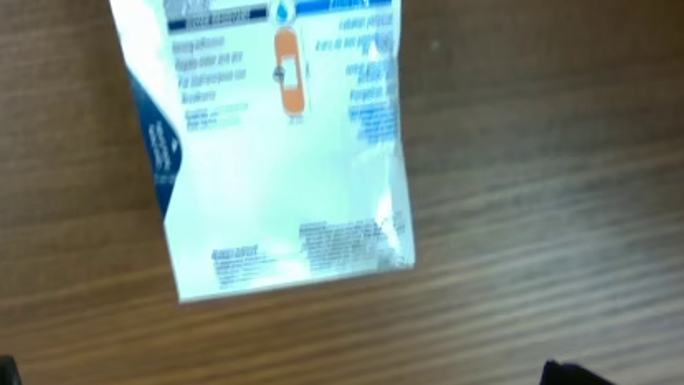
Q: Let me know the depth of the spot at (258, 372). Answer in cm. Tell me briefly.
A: It's roughly 23.0 centimetres from the lens.
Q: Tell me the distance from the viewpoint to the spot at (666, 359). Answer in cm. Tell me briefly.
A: The camera is 27.2 centimetres from the spot at (666, 359).
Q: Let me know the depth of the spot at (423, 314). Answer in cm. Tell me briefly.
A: 23.6 centimetres.
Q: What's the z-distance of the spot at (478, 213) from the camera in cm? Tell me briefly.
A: Depth: 22.4 centimetres.
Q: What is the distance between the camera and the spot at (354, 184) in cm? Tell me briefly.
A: I'd say 16.6 centimetres.
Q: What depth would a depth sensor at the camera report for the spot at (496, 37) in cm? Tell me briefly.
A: The depth is 20.1 centimetres.
